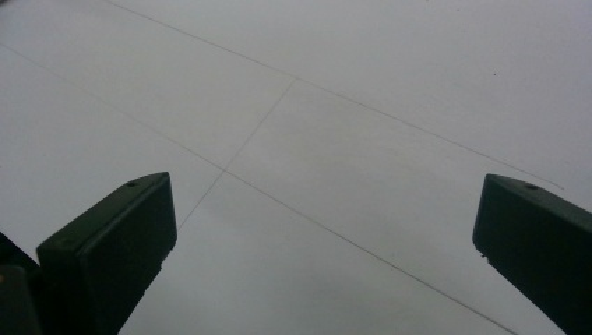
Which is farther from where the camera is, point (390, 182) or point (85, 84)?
point (85, 84)

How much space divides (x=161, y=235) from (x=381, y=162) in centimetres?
15.1

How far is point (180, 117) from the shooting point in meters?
0.23

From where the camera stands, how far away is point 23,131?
0.774 ft

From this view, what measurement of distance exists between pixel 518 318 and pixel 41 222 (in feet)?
0.95

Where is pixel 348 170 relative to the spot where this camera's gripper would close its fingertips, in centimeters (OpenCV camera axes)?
(2.6, -0.4, 8.7)

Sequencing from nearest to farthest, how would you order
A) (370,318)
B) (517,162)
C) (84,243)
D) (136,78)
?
(84,243) < (370,318) < (517,162) < (136,78)

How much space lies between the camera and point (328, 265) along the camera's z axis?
0.17 m

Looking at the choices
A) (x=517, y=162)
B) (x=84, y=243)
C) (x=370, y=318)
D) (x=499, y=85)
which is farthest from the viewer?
(x=499, y=85)

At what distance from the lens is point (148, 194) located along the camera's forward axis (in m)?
0.08

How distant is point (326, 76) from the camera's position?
237mm

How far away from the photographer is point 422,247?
17.4 centimetres

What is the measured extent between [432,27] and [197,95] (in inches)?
7.93

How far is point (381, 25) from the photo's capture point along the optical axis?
258 millimetres

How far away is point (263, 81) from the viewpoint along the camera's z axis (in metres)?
0.24

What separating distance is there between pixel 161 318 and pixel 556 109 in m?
0.29

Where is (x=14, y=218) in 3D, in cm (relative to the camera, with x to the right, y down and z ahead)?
(-18.9, 3.5, 20.3)

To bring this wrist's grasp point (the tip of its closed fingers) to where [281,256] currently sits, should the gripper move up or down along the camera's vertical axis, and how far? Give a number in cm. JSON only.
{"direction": "down", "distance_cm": 4.6}

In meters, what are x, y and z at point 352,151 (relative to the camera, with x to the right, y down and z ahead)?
(0.039, -0.011, 0.206)

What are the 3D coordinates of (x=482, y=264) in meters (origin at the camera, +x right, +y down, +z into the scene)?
(0.104, 0.054, 0.168)

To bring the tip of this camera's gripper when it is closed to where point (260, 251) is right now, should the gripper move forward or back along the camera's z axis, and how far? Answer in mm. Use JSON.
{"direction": "forward", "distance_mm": 68}

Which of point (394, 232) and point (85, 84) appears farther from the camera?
point (85, 84)

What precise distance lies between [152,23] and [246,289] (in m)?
0.26

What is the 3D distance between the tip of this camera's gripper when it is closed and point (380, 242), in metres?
0.09

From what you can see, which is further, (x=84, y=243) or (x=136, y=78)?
(x=136, y=78)

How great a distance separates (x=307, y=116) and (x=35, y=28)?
289mm

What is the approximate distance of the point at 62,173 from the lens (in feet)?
0.71
